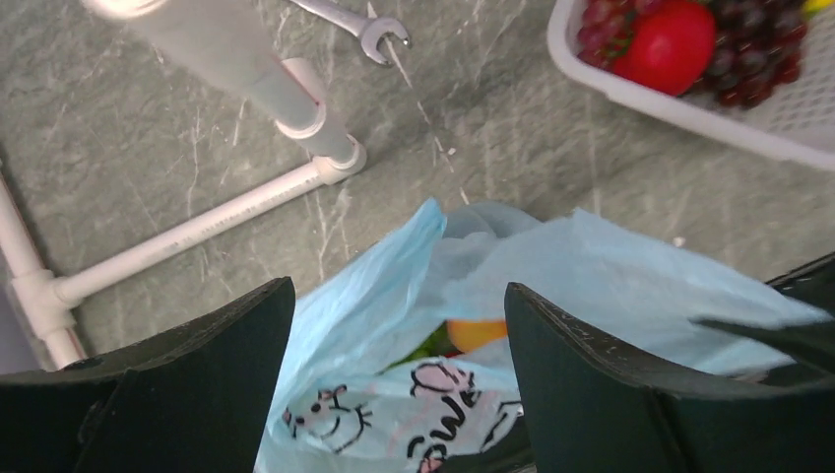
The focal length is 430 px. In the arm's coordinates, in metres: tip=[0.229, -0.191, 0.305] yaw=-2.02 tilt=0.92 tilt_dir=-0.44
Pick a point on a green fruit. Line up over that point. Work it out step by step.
Green fruit: at (433, 345)
Where the gripper would land: (406, 278)
Gap right in the picture ≈ 0.015 m
Gap up in the picture ≈ -0.049 m
Picture right, in the arm's axes = (cos(yaw), sin(yaw)) = (cos(-2.02), sin(-2.02)) = (-0.434, -0.901)
Picture up, in the arm's axes = (-sin(yaw), cos(yaw)) = (0.901, -0.434)
Move = gap right × picture right + gap up × picture up = 0.015 × (-0.434, -0.901) + (-0.049) × (0.901, -0.434) = (-0.051, 0.008) m
Goal = tip + move = (0.229, -0.191) + (-0.051, 0.008) = (0.178, -0.183) m
Length of the move = √((-0.051)² + 0.008²) = 0.052 m
Lined up before the move (within 0.02 m)? 0.052 ≥ 0.02, so no
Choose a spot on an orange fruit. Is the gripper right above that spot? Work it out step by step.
Orange fruit: at (475, 333)
Where the gripper would land: (406, 278)
Gap right in the picture ≈ 0.040 m
Gap up in the picture ≈ -0.037 m
Picture right, in the arm's axes = (cos(yaw), sin(yaw)) = (cos(-2.02), sin(-2.02)) = (-0.434, -0.901)
Picture up, in the arm's axes = (-sin(yaw), cos(yaw)) = (0.901, -0.434)
Move = gap right × picture right + gap up × picture up = 0.040 × (-0.434, -0.901) + (-0.037) × (0.901, -0.434) = (-0.051, -0.020) m
Goal = tip + move = (0.229, -0.191) + (-0.051, -0.020) = (0.178, -0.211) m
Length of the move = √((-0.051)² + (-0.020)²) = 0.055 m
Lined up (within 0.02 m)? 0.055 ≥ 0.02, so no
